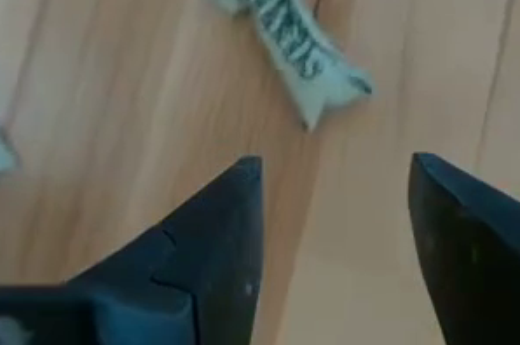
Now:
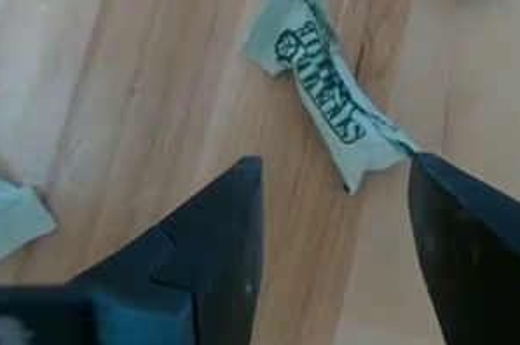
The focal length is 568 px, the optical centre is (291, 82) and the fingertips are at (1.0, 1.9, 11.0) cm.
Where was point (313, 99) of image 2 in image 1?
[271, 35]
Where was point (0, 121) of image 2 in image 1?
out of view
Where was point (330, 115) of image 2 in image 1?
[289, 51]
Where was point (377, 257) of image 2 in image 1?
[336, 192]
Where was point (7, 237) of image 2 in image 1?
out of view
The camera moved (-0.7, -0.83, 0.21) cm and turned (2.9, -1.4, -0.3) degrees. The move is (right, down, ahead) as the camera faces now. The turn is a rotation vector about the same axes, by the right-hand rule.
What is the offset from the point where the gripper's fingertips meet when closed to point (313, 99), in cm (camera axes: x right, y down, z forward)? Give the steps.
In image 1: (271, 35)
Lens distortion: small
Corrected for the turn = (271, 35) rotated by (-2.9, 1.4, 0.3) degrees = (285, 64)
Parallax in y = 64 - 99 = -35 px
Pixels from centre = 64 - 82 = -18 px
Depth = (focal length * move down - pixels from centre * move ahead) / parallax = (568 * (-0.83) - (-18) * 0.21) / (-35) = (-471.44 - (-3.78)) / (-35) = -467.66 / (-35) = 13.4 cm
Right of the camera = (x - centre x) * depth / focal length = (313 - 291) * 13.4 / 568 = 0.5 cm
Down from the camera = (y - centre y) * depth / focal length = (99 - 82) * 13.4 / 568 = 0.4 cm
Offset = (right, down, depth) - fingertips = (0.5, 0.4, 13.4) - (1.0, 1.9, 11.0) = (-0.5, -1.5, 2.4) cm
Would the fingertips close on that exact spot? no
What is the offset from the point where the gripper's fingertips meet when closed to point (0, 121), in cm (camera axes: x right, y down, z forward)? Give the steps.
In image 1: out of view, so can't triangulate
Estimated depth: about 13.3 cm
Right of the camera = (x - centre x) * depth / focal length = (0 - 291) * 13.3 / 568 = -6.8 cm
Down from the camera = (y - centre y) * depth / focal length = (121 - 82) * 13.3 / 568 = 0.9 cm
Offset = (right, down, depth) - fingertips = (-6.8, 0.9, 13.3) - (1.0, 1.9, 11.0) = (-7.8, -1.0, 2.3) cm
Would the fingertips close on that exact spot? no
